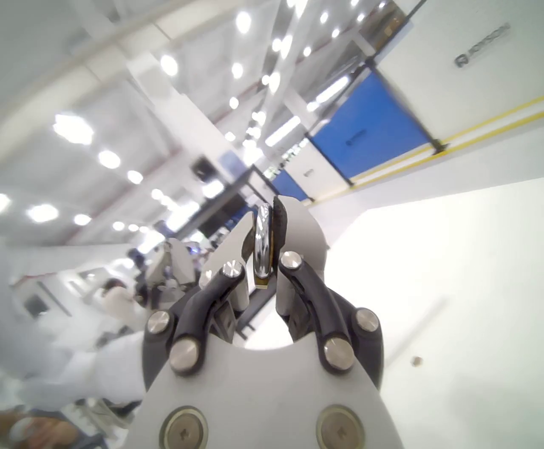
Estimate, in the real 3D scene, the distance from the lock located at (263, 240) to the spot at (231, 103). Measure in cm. 459.0 centimeters or so.
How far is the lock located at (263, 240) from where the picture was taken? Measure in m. Looks like 0.109 meters.
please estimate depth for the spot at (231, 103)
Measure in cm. 405.5 centimeters or so.
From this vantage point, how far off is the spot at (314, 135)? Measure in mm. 3105 millimeters, roughly.
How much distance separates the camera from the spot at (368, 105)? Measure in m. 2.199 meters or so.
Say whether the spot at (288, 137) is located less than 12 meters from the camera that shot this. yes
